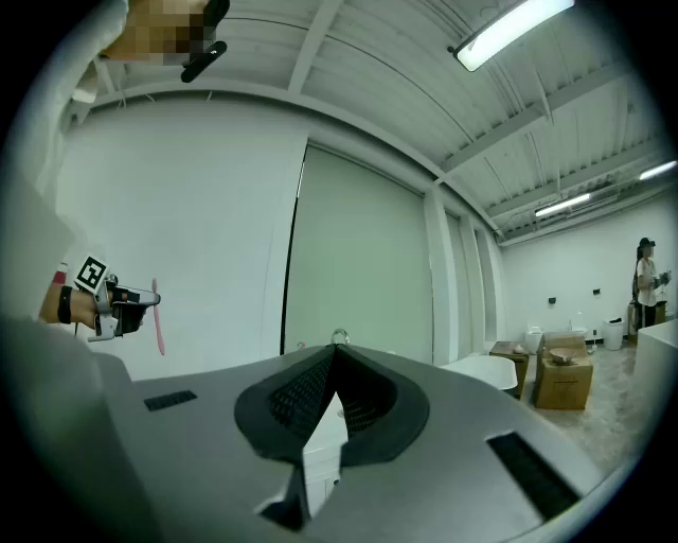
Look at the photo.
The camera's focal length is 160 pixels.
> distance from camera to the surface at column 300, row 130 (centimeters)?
102.9 cm
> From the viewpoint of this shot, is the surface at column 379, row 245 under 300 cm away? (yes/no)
yes
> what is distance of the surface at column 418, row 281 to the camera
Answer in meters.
1.467 m
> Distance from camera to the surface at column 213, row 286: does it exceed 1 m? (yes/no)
no
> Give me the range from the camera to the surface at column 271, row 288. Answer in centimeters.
76.1 cm
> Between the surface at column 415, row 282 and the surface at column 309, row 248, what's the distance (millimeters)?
1042 mm
